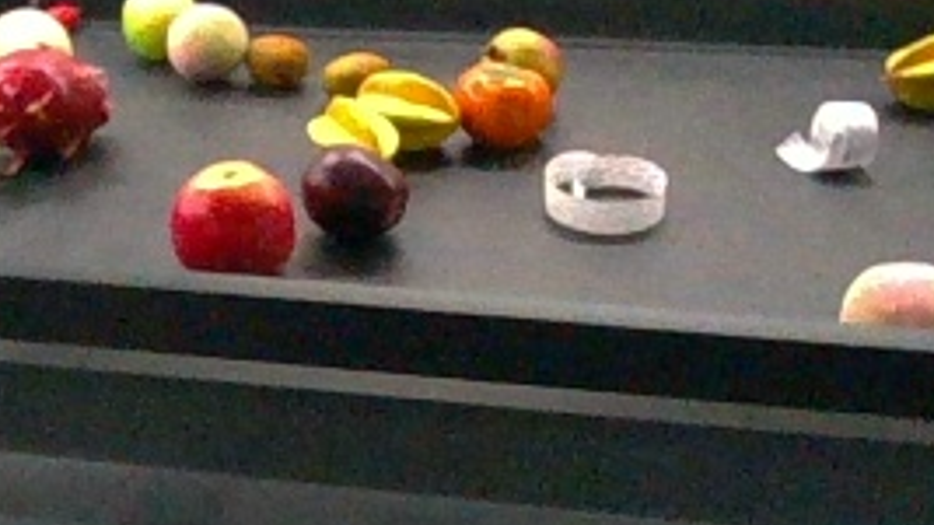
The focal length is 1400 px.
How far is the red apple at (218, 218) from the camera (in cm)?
102.1
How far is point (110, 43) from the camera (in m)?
1.445
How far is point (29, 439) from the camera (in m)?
0.867
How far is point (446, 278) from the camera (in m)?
1.039
